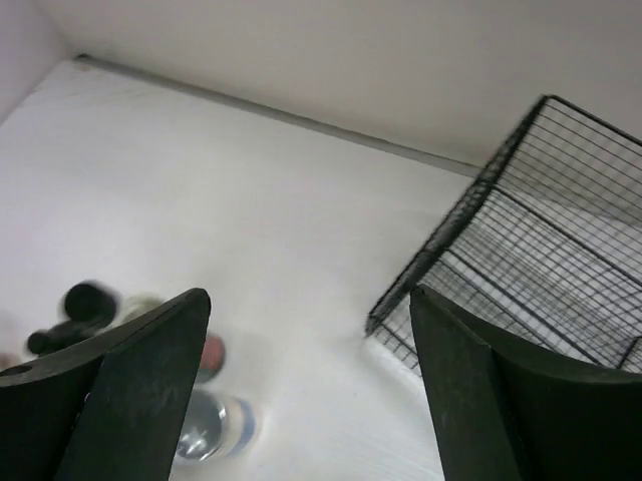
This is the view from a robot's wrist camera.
Find the depth of pixel [283, 345].
496mm

Please compute the straight-line distance between pixel [336, 337] and pixel [283, 345].
67mm

Tell me: pixel [32, 59] or pixel [35, 260], which is nearer the camera?
Pixel [35, 260]

What's the depth to pixel [462, 121]?
538mm

Pixel [320, 197]: more than 940mm from the lens or not? (yes/no)
No

Pixel [336, 337] further away than pixel [202, 127]? (yes/no)
No

